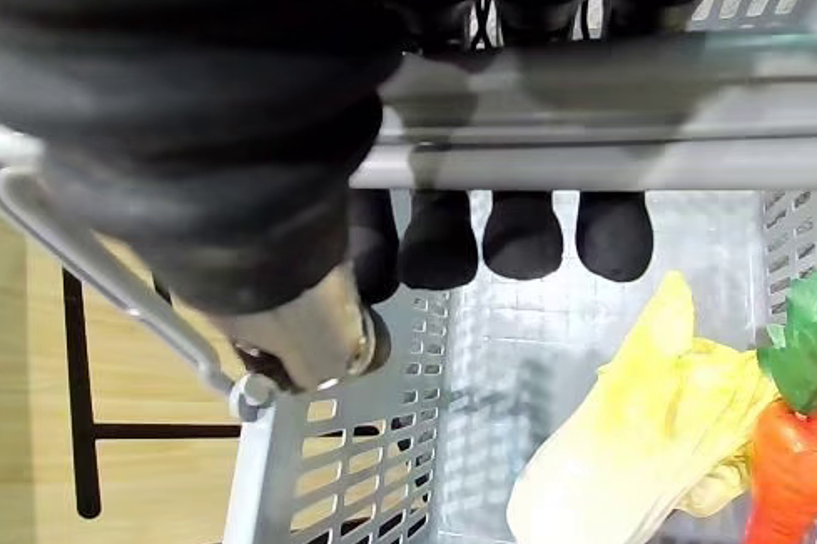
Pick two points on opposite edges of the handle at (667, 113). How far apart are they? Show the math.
True size ≈ 2.5 cm
Endpoints: (667, 40), (668, 188)
Size in the image = sqrt((668 - 667)^2 + (188 - 40)^2) = 148 px
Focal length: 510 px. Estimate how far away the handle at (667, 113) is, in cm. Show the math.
Distance = focal length * true size / size in the image = 510 * 2.5 / 148 = 8.6 cm
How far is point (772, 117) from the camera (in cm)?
7.9
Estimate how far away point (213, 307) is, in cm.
7.1
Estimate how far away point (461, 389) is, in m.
0.361
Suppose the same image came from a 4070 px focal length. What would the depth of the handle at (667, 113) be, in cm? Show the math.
Distance = focal length * true size / size in the image = 4070 * 2.5 / 148 = 68.8 cm
